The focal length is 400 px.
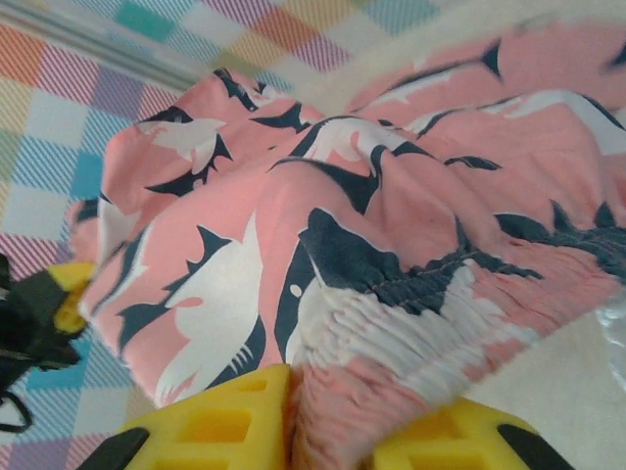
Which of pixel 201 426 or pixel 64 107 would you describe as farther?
pixel 64 107

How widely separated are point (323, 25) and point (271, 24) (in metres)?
0.09

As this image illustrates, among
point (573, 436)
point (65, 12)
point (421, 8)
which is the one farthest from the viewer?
point (65, 12)

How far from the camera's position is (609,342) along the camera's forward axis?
0.34 metres

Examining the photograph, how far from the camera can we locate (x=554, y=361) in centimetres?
36.7

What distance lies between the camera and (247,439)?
6.1cm

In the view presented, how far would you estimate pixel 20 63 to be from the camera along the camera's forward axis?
2.265 feet

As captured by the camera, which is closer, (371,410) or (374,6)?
(371,410)

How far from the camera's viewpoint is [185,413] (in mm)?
69

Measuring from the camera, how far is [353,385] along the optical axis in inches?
2.76

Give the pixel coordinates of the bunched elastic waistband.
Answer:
[399, 314]

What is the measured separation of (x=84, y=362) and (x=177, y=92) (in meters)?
0.57

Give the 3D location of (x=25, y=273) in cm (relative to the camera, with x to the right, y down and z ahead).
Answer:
(-49.8, 6.6, 68.7)

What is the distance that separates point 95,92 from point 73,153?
12.9 cm

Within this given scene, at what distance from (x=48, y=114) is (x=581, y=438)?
88.8cm

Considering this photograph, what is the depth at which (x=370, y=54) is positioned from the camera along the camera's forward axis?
65.9cm

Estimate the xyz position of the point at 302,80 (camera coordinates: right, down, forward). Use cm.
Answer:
(-2.0, -31.0, 80.2)

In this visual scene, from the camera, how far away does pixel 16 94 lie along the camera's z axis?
0.69 metres
